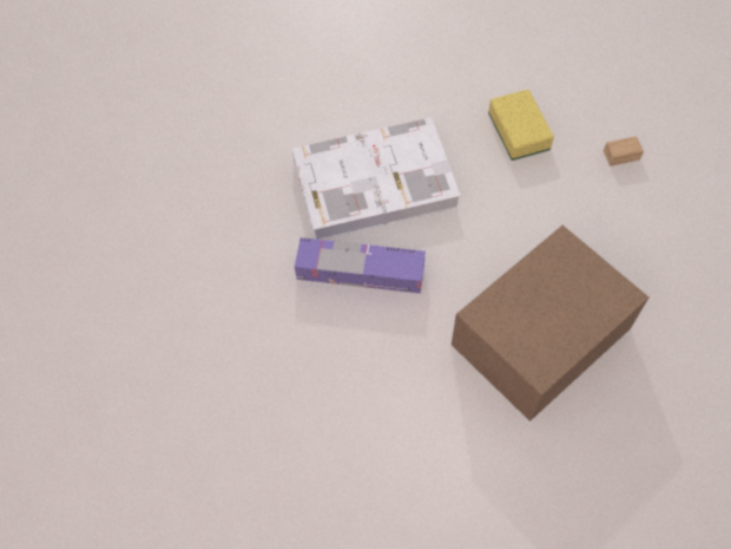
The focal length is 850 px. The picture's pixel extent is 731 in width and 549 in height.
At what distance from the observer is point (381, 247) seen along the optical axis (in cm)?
119.8

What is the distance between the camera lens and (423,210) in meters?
1.258

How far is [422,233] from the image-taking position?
1.252 metres

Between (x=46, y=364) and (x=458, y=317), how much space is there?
56.7 cm

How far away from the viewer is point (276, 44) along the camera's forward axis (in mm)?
1437

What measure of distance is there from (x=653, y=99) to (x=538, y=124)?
0.208 m

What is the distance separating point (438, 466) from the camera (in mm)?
1084

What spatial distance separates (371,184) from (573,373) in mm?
401

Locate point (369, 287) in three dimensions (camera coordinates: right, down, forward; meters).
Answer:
(0.006, 0.018, 1.208)

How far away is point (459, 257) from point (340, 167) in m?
0.224

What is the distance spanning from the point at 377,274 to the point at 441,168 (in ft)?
0.673

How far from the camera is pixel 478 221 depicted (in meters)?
1.260

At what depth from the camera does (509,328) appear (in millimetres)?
1069

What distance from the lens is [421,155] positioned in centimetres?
128.1

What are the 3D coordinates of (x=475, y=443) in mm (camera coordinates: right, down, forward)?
(142, 217, 1098)

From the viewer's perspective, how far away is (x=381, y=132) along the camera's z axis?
1.303 metres

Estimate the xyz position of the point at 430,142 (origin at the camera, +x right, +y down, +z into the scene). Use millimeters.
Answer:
(99, -199, 1292)
